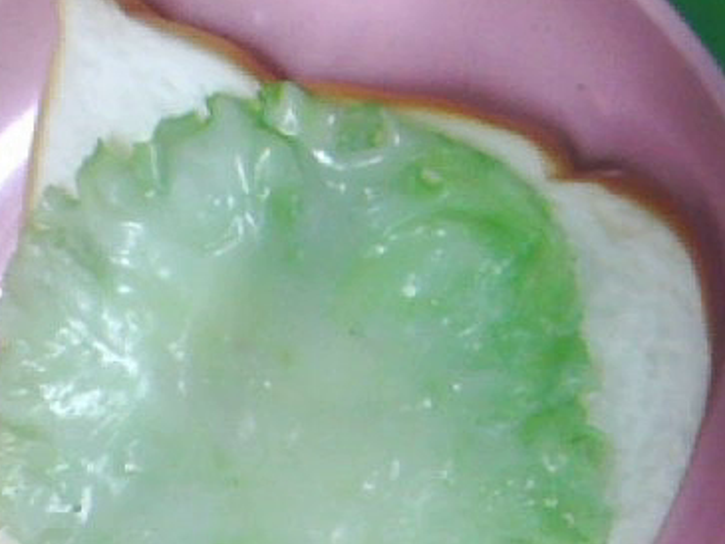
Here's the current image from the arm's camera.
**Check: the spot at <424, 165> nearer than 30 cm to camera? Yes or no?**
Yes

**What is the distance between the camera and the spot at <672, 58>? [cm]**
16.5 cm

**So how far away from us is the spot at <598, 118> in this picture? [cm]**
18.3 cm

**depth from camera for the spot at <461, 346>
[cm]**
17.5 cm

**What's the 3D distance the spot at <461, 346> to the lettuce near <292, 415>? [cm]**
3.3 cm

